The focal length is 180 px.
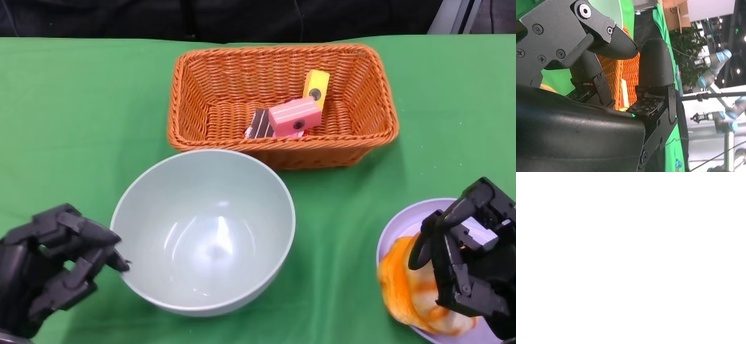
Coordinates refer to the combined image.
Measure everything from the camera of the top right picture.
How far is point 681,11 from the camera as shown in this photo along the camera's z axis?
2616mm

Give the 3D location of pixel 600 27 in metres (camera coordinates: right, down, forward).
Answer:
(-0.020, -0.038, 0.121)

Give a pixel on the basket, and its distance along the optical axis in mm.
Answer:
(626, 74), 551 mm

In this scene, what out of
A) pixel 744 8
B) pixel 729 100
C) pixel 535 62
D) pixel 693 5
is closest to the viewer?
pixel 535 62

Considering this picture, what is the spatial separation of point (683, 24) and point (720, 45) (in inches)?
153.60

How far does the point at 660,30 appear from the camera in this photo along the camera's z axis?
127.2 centimetres

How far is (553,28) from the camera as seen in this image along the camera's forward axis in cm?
9.7

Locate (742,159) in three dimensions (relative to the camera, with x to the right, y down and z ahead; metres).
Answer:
(0.960, 0.635, 1.504)

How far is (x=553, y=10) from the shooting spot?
97 millimetres

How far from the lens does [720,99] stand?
67.32 inches

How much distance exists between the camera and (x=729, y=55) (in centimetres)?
132.2

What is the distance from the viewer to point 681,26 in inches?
102.45

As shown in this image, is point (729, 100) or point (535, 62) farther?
point (729, 100)

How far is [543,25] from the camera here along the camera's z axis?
93 mm

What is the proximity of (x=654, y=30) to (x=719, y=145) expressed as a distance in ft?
4.64

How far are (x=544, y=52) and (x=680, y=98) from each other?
2.998 feet

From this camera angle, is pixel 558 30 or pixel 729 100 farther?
pixel 729 100

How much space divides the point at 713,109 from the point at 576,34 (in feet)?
7.46
